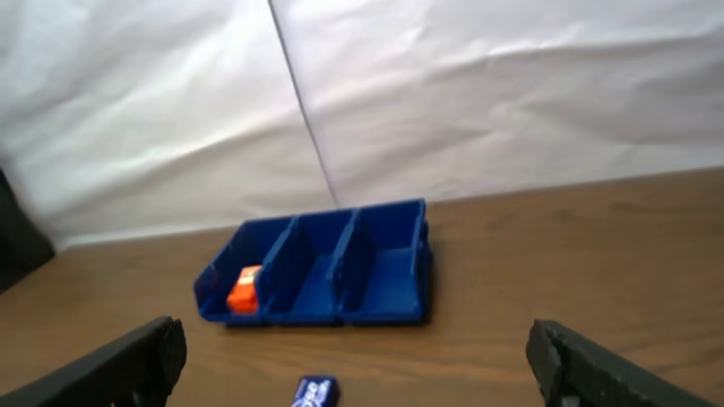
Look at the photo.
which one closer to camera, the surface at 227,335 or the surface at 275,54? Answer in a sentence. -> Comparing the surface at 227,335 and the surface at 275,54, the smaller distance from the camera belongs to the surface at 227,335.
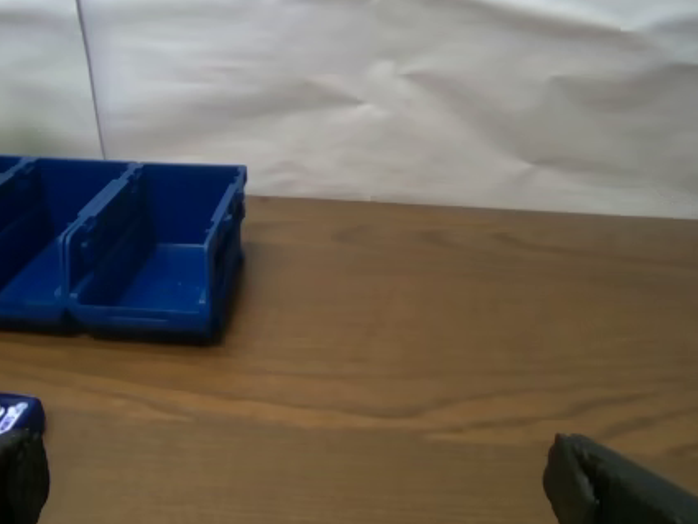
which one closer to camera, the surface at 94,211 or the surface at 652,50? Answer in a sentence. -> Comparing the surface at 94,211 and the surface at 652,50, the smaller distance from the camera belongs to the surface at 94,211.
